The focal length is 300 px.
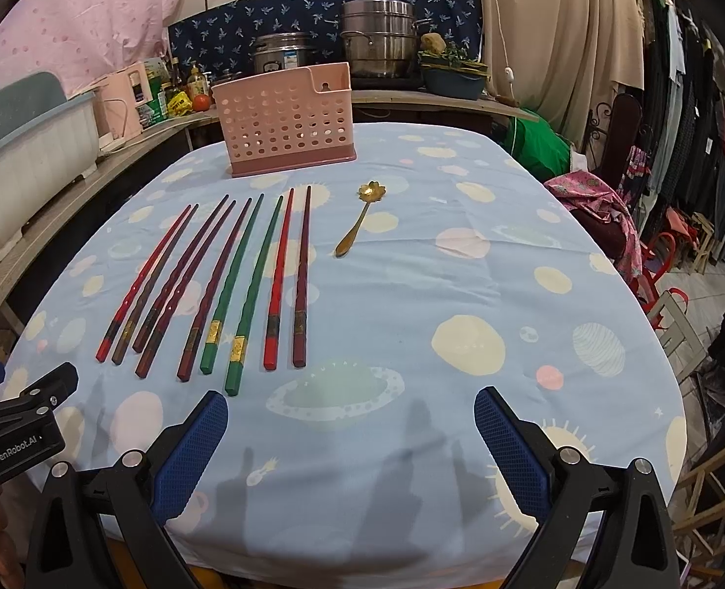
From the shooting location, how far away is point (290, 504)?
116 mm

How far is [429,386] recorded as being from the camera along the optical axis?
161 millimetres

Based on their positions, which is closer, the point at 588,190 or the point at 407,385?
the point at 407,385

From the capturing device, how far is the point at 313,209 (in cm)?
30.7

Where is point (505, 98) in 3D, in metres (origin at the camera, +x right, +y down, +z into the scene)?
(0.530, -0.731, 0.863)

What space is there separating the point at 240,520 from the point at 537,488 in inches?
5.08

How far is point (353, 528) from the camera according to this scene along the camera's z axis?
10.8cm

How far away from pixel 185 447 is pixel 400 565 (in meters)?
0.10

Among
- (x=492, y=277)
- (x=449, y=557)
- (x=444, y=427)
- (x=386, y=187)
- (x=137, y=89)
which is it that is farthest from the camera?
(x=137, y=89)

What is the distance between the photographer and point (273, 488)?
0.12 meters

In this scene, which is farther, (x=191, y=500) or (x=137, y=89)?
(x=137, y=89)

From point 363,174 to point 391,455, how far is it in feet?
1.07

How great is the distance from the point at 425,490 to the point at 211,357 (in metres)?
0.15

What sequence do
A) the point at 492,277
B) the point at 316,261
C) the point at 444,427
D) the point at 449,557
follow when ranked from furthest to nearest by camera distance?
the point at 316,261 → the point at 492,277 → the point at 444,427 → the point at 449,557

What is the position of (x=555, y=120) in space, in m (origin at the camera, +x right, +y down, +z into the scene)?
(0.959, -0.875, 1.102)

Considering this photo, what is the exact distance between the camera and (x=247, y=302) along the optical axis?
209 mm

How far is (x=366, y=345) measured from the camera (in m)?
0.18

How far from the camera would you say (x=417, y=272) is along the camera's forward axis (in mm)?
229

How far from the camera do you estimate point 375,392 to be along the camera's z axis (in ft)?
0.53

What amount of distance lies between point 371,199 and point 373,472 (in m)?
0.26

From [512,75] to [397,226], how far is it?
1.05 m

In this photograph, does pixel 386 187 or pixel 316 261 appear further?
pixel 386 187

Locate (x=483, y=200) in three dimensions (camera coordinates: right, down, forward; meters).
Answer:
(0.136, -0.106, 0.313)
